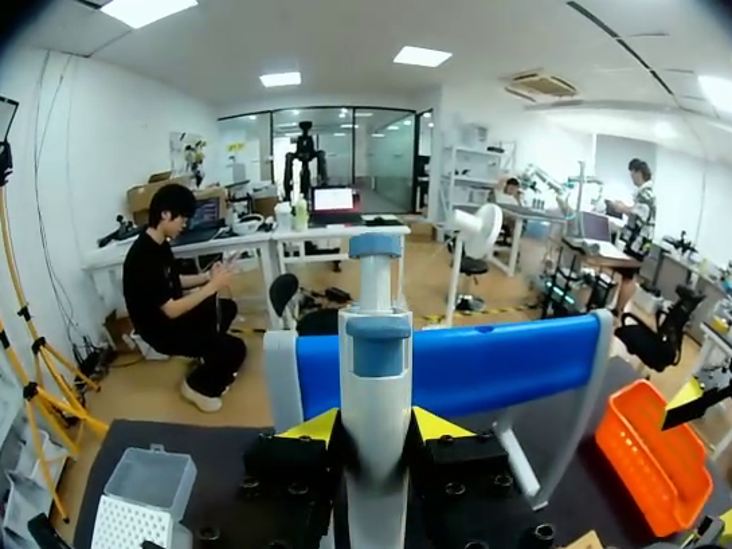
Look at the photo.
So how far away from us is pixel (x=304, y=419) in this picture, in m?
0.17 m
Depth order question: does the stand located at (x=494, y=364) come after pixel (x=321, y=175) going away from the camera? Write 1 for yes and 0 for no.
0
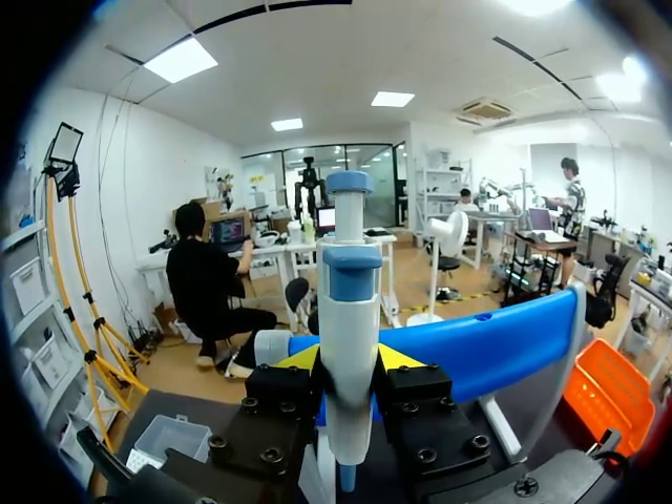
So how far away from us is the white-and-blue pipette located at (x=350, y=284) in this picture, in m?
0.08 m
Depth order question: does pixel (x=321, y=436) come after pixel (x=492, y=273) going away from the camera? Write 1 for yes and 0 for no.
0
